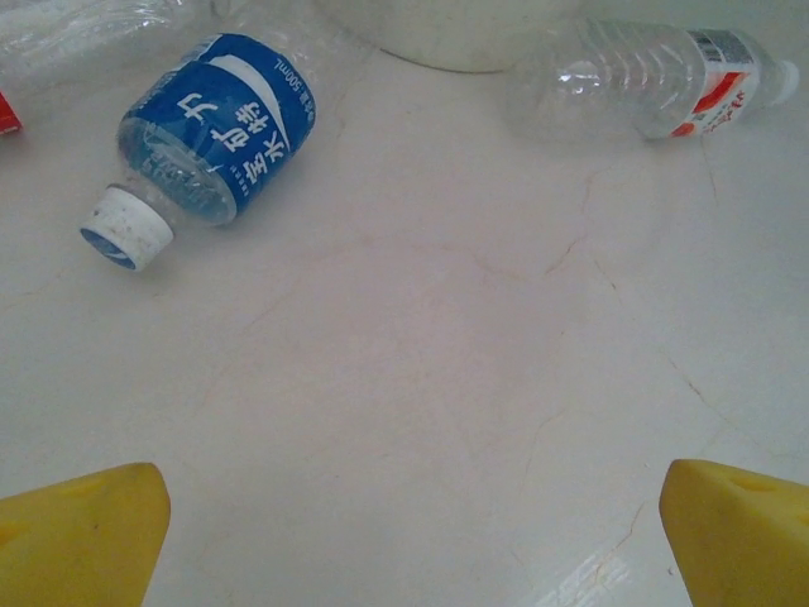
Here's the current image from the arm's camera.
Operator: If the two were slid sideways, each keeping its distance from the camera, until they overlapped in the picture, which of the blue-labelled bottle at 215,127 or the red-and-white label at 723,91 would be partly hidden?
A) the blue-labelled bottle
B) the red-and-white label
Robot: B)
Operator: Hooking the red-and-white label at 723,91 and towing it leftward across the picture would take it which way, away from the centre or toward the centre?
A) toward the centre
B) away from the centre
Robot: A)
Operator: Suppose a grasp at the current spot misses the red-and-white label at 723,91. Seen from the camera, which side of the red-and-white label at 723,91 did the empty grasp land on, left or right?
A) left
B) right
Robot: A)
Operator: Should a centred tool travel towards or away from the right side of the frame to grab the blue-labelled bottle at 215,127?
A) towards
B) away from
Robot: B)
